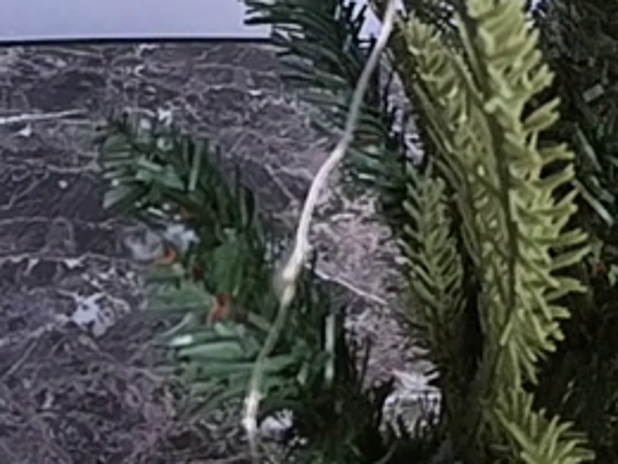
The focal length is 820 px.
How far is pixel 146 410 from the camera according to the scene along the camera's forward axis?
385 mm

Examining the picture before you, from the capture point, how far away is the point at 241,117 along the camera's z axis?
0.600 m

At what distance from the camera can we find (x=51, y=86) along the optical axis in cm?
53.7

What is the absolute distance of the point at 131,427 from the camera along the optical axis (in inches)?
14.77

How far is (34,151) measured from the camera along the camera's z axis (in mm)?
483

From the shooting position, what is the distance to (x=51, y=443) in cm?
35.0

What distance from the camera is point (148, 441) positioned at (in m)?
0.374

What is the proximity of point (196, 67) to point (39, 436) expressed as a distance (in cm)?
35.4

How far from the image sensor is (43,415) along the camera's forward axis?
359 millimetres

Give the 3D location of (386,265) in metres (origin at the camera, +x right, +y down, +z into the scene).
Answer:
(0.051, 0.022, 0.542)

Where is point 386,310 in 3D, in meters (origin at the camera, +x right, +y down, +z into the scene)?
(0.049, 0.049, 0.511)

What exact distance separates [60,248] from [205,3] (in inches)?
12.29

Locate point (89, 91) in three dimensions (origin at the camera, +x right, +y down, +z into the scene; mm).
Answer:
(-152, -99, 548)

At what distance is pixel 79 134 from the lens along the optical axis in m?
0.512
